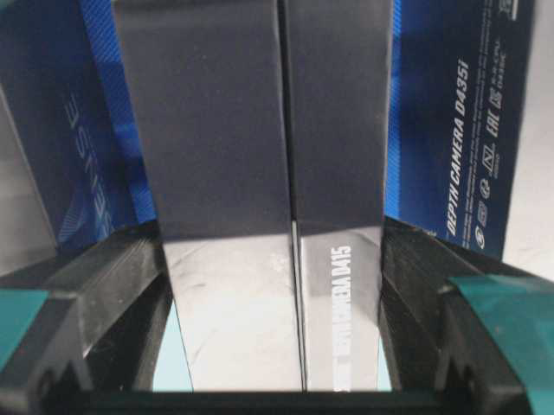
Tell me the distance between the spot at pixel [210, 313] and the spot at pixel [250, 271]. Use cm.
1.6 cm
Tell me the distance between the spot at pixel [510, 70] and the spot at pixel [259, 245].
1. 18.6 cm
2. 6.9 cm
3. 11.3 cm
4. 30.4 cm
2.
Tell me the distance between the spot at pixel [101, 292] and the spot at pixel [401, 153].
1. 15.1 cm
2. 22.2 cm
1.
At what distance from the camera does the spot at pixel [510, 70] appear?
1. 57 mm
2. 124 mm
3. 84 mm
2.
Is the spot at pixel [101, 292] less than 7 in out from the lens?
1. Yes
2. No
1.
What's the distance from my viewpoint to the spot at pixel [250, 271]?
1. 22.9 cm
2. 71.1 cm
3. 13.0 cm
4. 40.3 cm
3.
